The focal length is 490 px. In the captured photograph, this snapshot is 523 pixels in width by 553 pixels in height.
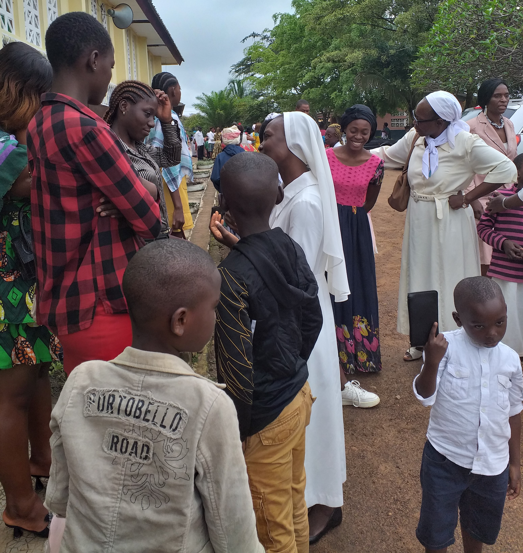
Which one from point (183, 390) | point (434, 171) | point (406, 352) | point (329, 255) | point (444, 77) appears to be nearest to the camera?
point (183, 390)

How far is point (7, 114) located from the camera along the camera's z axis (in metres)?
2.04

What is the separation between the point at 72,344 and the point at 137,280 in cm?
74

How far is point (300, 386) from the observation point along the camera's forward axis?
1.85 meters

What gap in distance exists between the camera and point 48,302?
69.7 inches

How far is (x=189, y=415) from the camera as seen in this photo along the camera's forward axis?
1.13 meters

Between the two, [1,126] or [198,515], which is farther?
[1,126]

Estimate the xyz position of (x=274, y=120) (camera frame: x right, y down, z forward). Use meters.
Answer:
(0.06, -0.77, 2.40)

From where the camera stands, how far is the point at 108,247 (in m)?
1.80

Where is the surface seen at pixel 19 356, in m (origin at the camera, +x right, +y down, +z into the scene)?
(-1.05, 0.35, 2.10)

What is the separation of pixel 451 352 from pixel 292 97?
35411 millimetres

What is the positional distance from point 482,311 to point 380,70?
2489 centimetres

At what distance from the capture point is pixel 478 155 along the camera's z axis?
143 inches

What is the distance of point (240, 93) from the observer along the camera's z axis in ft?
137

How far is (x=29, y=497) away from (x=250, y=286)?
144cm

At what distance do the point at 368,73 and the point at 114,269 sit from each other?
25.1m

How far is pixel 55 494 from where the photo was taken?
1.26m

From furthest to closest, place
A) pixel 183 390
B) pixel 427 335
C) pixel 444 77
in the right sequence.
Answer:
pixel 444 77 → pixel 427 335 → pixel 183 390

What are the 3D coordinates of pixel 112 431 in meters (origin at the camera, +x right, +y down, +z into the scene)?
(-0.35, 0.37, 1.16)

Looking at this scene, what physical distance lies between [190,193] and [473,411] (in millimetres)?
9966

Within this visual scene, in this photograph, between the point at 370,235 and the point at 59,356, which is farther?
the point at 370,235

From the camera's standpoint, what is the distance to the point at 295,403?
1832 millimetres
